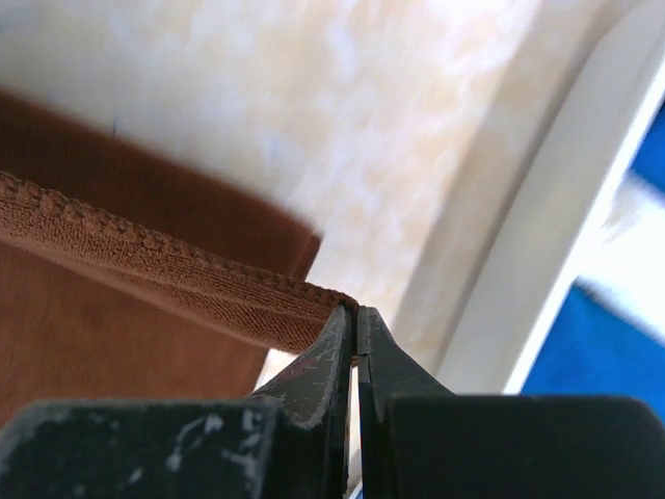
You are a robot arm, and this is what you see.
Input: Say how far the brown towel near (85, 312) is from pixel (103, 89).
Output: 3.8 in
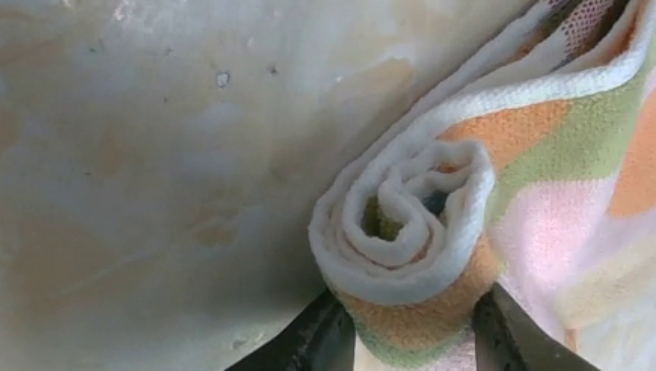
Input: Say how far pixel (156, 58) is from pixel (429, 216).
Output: 2.1 in
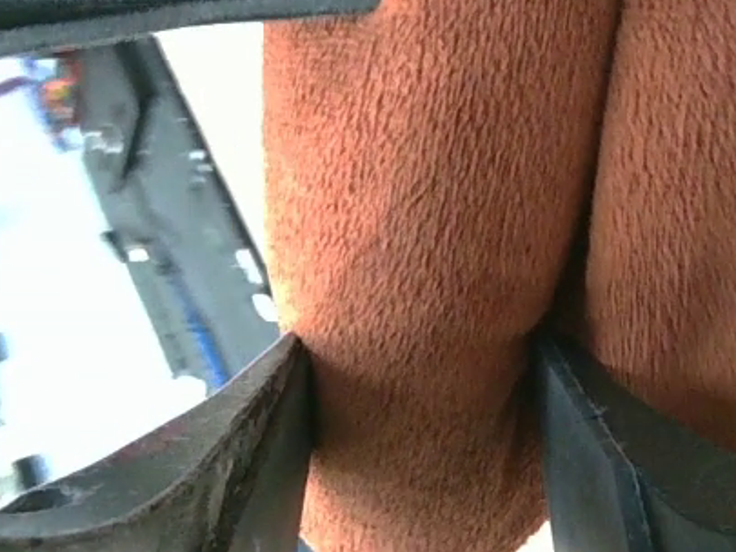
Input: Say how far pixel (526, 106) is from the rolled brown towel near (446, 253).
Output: 1.0 in
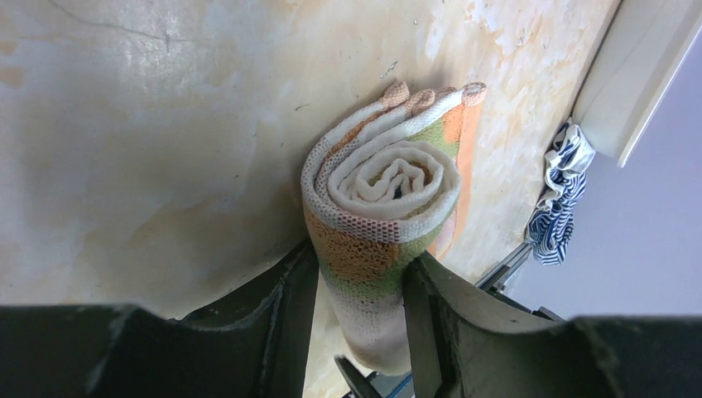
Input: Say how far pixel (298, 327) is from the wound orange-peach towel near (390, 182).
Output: 2.2 in
